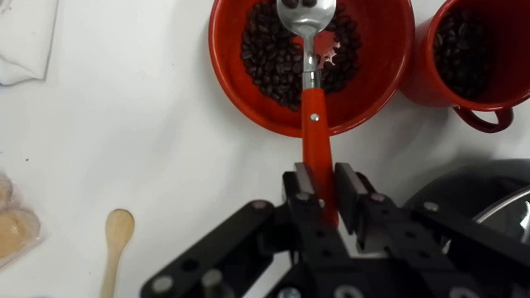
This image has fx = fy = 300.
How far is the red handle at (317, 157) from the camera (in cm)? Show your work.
Physical size ≈ 1.6 cm
Opposite edges: (303, 159), (331, 156)
Size in pixels = sqrt((331 - 303)^2 + (159 - 156)^2) = 28 px
Distance from the camera = focal length * physical size / size in pixels = 300 * 1.6 / 28 = 17.1 cm
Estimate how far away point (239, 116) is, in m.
0.304
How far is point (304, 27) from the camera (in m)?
0.213
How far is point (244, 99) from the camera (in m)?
0.262
